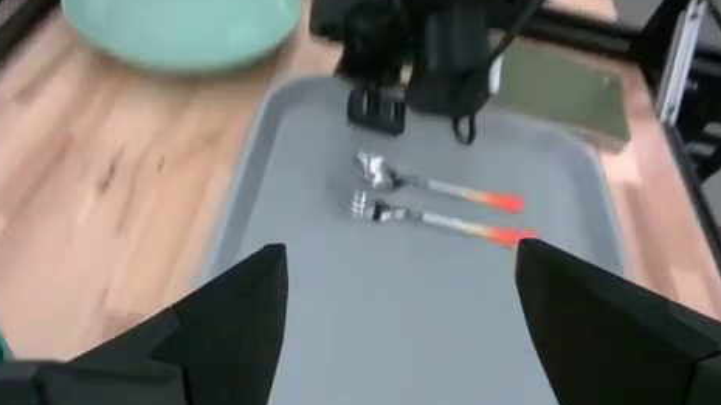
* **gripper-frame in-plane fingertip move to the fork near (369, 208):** Right 0.2 cm, down 12.8 cm.
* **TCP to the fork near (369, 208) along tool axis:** 32.2 cm.
